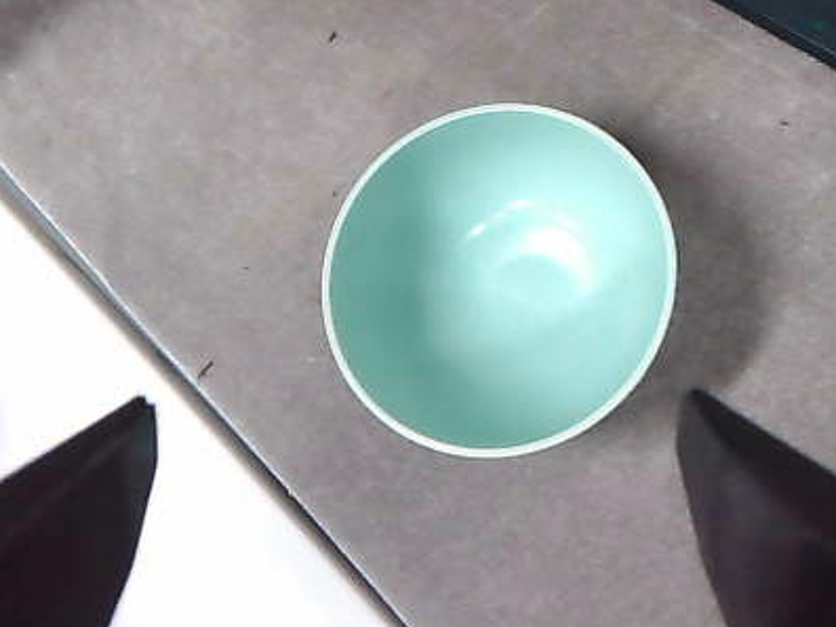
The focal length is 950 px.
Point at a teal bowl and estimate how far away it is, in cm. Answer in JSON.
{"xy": [500, 282], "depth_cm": 36.6}
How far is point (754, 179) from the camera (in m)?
0.349
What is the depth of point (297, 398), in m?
0.383
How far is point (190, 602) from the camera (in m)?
0.368
